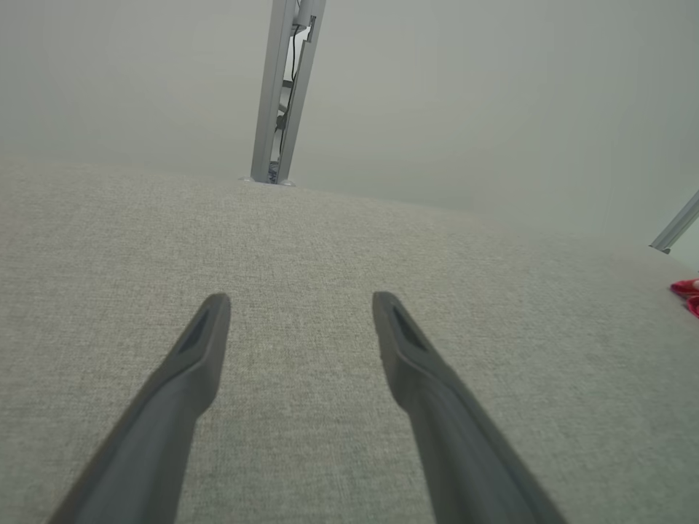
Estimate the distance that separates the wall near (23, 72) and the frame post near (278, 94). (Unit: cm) approximately 36.9 centimetres
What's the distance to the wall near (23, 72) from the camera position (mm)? approximately 443 millimetres
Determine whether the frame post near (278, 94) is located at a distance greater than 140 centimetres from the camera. no
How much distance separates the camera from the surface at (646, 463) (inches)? approximately 7.5 inches
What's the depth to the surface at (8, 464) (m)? approximately 0.105 metres
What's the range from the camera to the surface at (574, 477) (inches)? approximately 6.8 inches
